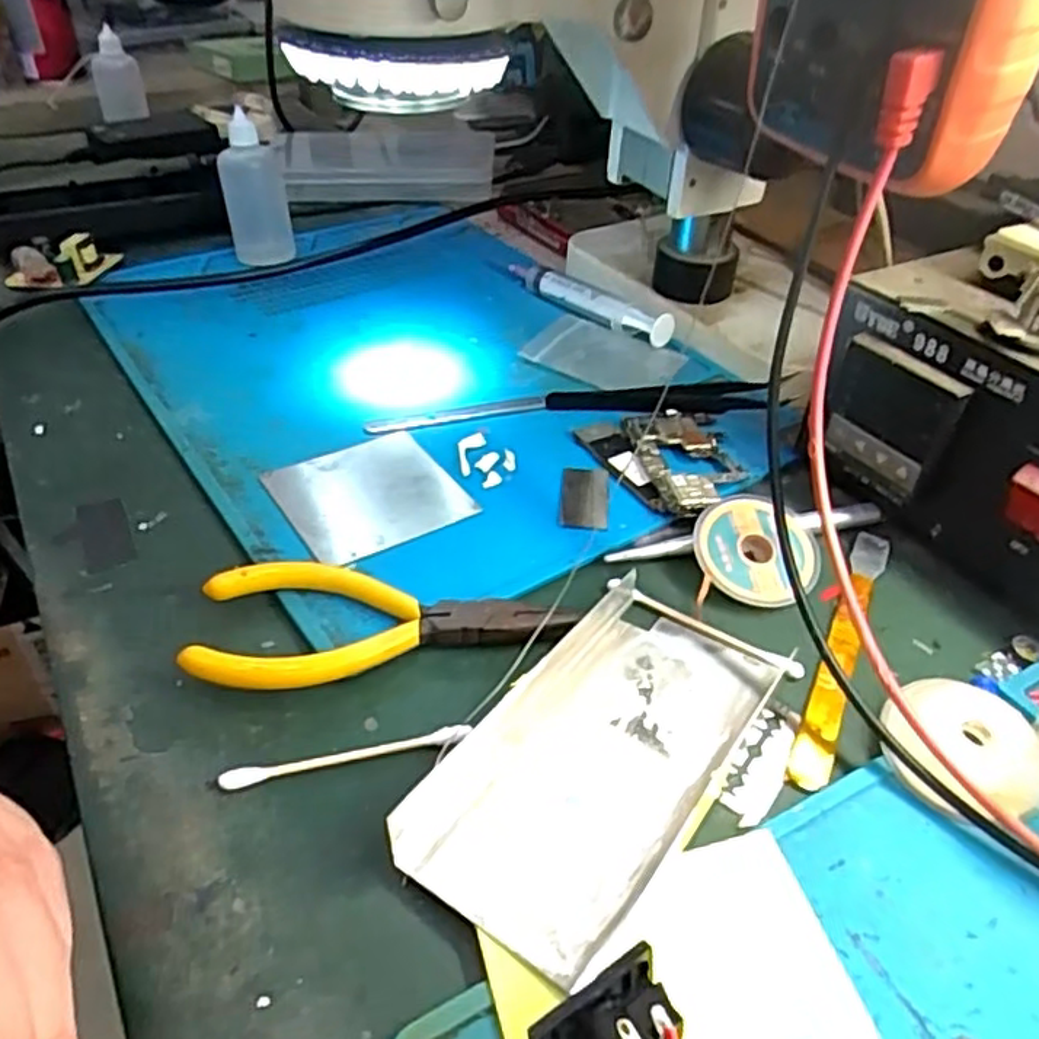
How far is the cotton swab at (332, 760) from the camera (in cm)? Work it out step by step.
Endpoints: (215, 784), (469, 733)
Physical size: about 7.5 cm
Size in the image = sqrt((469 - 215)^2 + (784 - 733)^2) = 259 px
Focal length: about 820 px
Depth = focal length * physical size / size in the image = 820 * 7.5 / 259 = 23.7 cm
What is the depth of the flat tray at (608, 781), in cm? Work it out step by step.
Endpoints: (689, 617), (465, 920)
Physical size: about 10.8 cm
Size in the image = sqrt((689 - 465)^2 + (920 - 617)^2) = 377 px
Depth = focal length * physical size / size in the image = 820 * 10.8 / 377 = 23.5 cm
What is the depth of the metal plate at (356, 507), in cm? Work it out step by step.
Endpoints: (260, 478), (478, 511)
Physical size: about 8.9 cm
Size in the image = sqrt((478 - 260)^2 + (511 - 478)^2) = 220 px
Depth = focal length * physical size / size in the image = 820 * 8.9 / 220 = 33.2 cm
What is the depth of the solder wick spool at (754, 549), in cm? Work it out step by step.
Endpoints: (693, 552), (819, 552)
Physical size: about 4.6 cm
Size in the image = 819 - 693 = 126 px
Depth = focal length * physical size / size in the image = 820 * 4.6 / 126 = 29.9 cm
